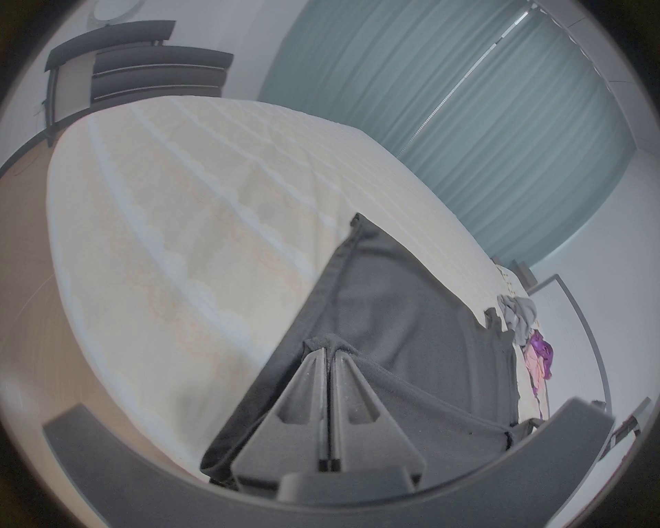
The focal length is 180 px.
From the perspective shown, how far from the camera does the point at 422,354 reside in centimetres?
15.7

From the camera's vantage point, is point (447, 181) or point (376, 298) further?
point (447, 181)

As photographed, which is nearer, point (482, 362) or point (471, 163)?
point (482, 362)

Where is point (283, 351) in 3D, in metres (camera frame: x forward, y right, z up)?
(0.104, -0.029, -0.055)

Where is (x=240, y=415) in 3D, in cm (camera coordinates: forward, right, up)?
(7.0, -4.7, -8.0)

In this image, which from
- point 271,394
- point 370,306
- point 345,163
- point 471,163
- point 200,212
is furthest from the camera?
point 471,163

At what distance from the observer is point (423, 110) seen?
1.018 metres

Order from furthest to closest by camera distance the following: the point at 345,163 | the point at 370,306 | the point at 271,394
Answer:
the point at 345,163
the point at 370,306
the point at 271,394

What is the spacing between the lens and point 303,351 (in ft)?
0.355

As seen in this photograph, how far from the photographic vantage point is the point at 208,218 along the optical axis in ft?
0.408

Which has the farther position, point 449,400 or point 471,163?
point 471,163

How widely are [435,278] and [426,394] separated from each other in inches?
7.00

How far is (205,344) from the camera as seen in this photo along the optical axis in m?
0.084

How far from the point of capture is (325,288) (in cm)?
14.7

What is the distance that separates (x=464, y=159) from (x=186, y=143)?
170.7 centimetres

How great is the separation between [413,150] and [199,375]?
1.697m

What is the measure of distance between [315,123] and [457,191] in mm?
1348

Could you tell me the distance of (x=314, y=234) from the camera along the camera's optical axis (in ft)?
0.594

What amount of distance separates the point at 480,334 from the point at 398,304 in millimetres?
231

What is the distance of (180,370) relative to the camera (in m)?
0.069

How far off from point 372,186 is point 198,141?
1.061ft

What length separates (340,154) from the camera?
15.22 inches

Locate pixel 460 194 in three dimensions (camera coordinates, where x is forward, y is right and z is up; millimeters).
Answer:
(1243, 1104, 592)
